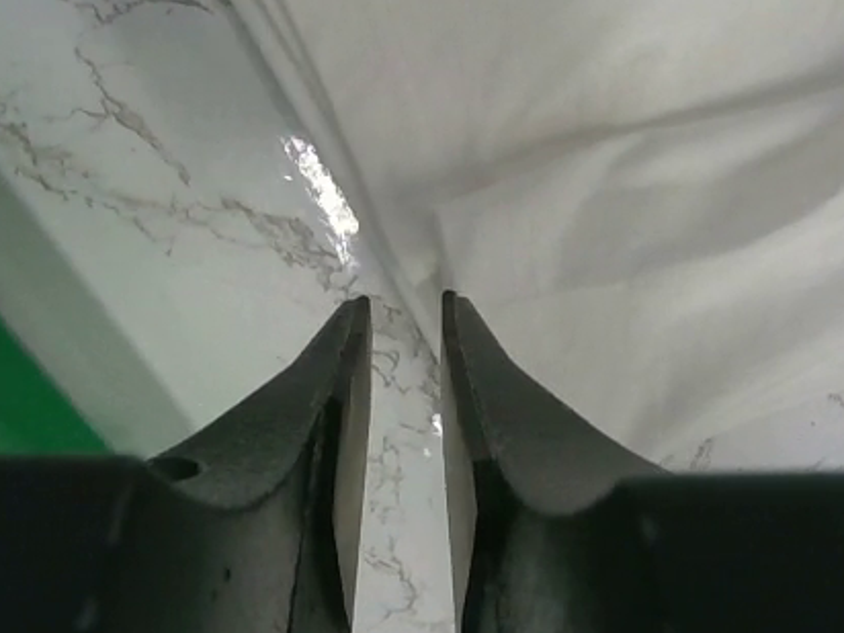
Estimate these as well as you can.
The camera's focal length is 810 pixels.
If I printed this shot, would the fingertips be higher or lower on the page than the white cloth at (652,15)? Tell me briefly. In the shot, the fingertips appear lower than the white cloth at (652,15).
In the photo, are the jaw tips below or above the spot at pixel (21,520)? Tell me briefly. In the photo, the jaw tips are above the spot at pixel (21,520).
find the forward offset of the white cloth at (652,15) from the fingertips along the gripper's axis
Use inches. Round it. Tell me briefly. 3 inches from the fingertips.
